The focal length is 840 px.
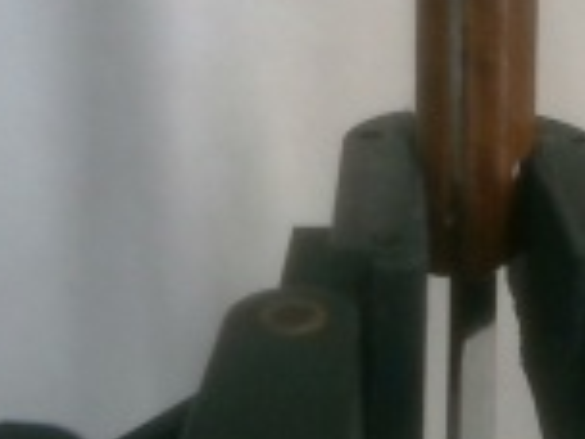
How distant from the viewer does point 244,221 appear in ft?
0.473

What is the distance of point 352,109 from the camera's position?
15.6 cm

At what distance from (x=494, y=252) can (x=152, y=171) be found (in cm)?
6.9

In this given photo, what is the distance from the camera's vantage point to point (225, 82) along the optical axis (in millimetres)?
147

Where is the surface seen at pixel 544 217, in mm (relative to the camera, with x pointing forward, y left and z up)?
(81, -25, 0)

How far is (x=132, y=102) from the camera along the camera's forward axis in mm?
140

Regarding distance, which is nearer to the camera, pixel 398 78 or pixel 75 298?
pixel 75 298

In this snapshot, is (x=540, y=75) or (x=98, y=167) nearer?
(x=98, y=167)

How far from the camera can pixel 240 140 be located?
0.146 meters

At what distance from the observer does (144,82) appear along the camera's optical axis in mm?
142

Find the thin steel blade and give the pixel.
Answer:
(467, 433)

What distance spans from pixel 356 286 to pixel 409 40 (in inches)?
3.93

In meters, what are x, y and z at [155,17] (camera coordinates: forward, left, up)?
(0.144, 0.023, 0.035)

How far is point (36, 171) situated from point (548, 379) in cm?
8.6

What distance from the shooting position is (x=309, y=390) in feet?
0.200

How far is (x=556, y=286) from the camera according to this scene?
0.250ft

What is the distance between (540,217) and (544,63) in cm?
10.2
